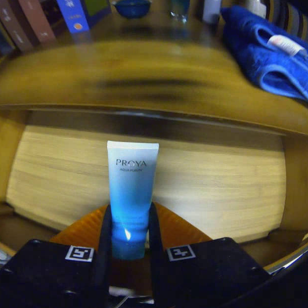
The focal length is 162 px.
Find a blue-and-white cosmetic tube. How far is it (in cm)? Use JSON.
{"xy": [132, 191], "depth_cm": 11.8}
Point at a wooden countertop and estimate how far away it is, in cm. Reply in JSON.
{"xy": [128, 77], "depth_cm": 13.8}
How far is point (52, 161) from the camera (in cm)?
22.3
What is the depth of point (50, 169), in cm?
21.9
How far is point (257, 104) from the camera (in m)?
0.115
